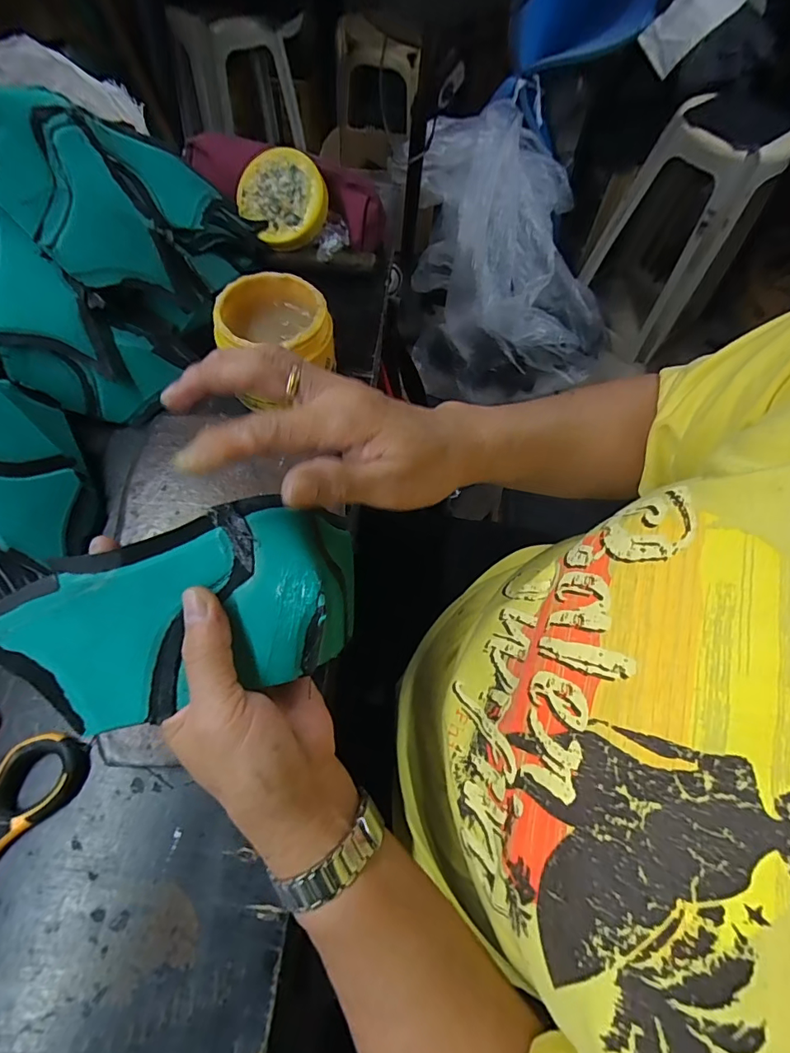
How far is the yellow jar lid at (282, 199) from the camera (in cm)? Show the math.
Edge pixels: (281, 147), (281, 251)
Actual span: about 10.9 cm
Span in pixels = 251 - 147 = 104 px
Focal length: about 480 px
Distance from the camera = focal length * actual span / span in pixels = 480 * 10.9 / 104 = 50.3 cm
